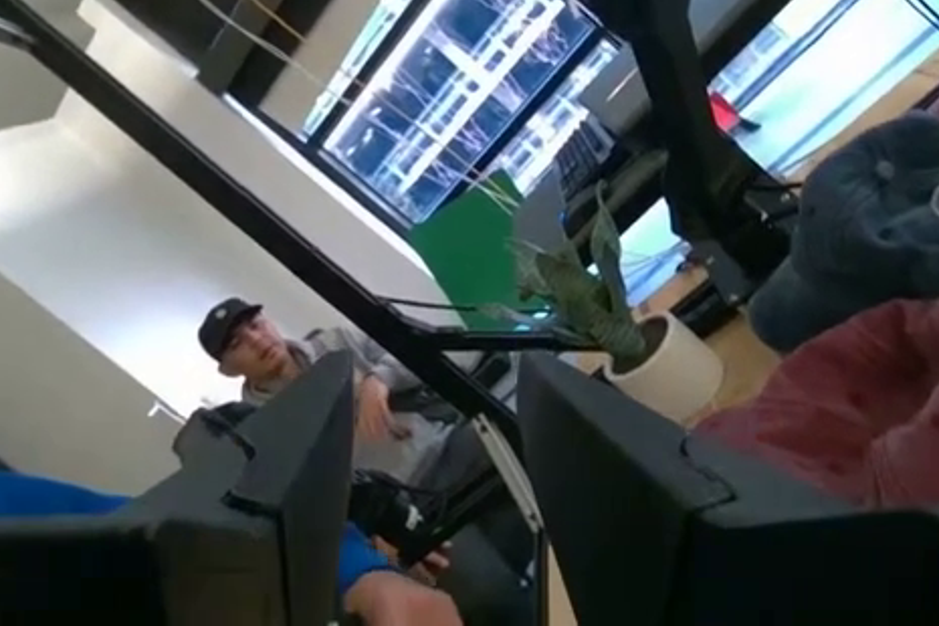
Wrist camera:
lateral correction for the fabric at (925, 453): Right
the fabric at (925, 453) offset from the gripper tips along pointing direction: 0.20 meters
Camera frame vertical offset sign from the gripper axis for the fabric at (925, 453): Down
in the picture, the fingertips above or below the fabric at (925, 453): Above
